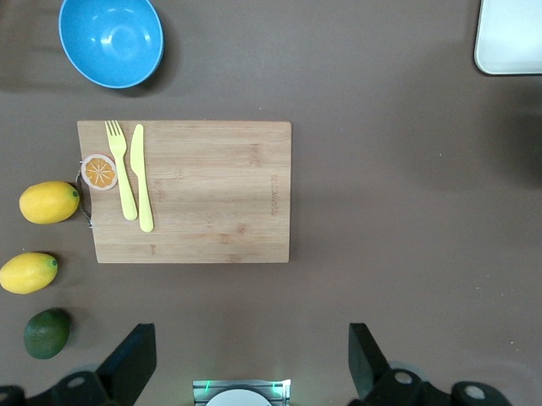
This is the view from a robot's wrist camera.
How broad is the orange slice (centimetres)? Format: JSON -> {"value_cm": 5.5}
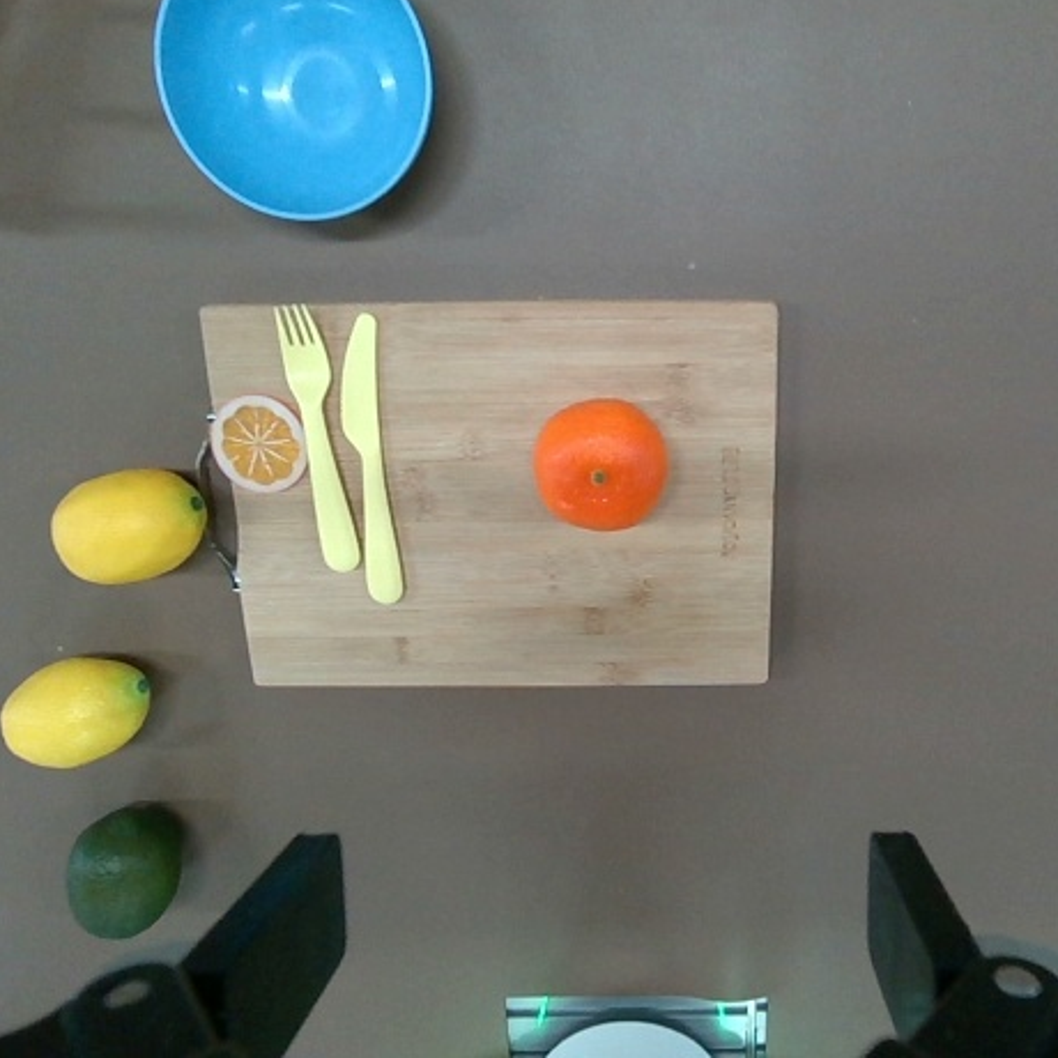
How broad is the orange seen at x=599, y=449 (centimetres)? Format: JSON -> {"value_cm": 7.2}
